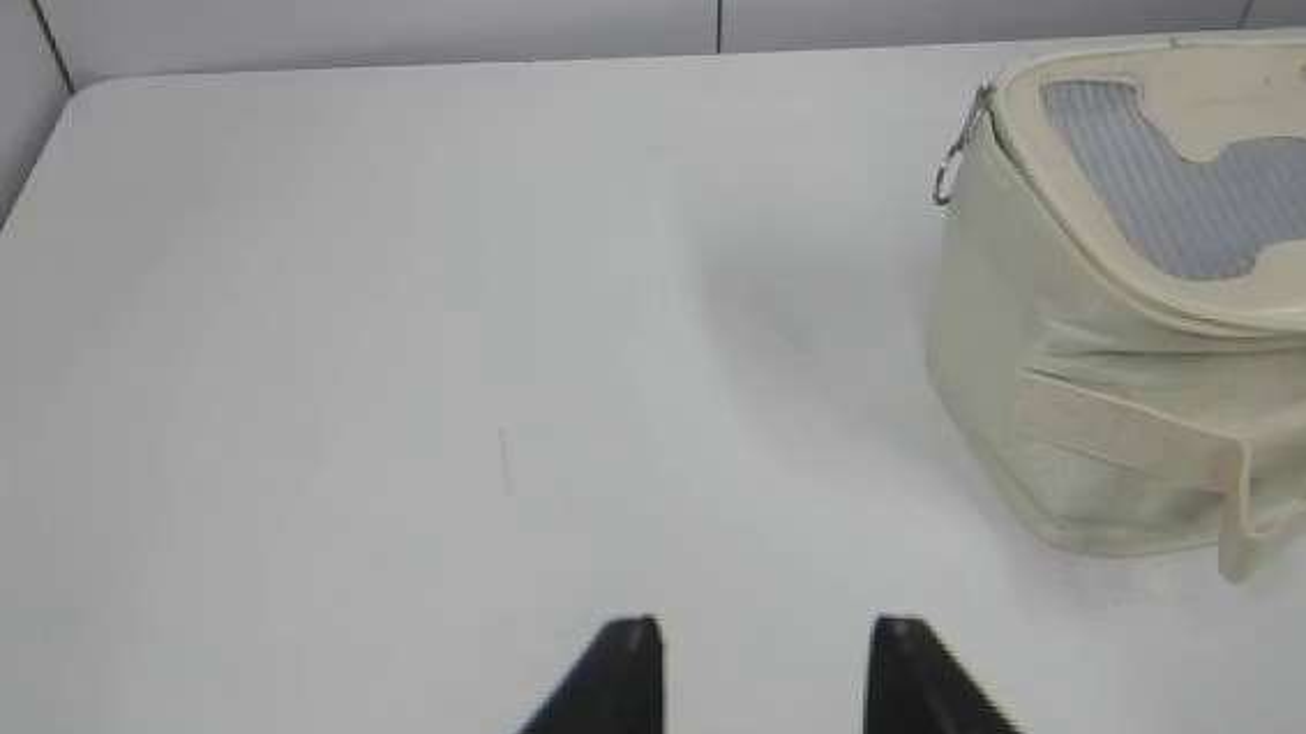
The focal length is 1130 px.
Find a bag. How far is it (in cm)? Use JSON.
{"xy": [1154, 425], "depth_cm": 39.0}
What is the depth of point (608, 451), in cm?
48.8
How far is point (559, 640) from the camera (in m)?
0.42
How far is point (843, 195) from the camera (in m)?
0.62
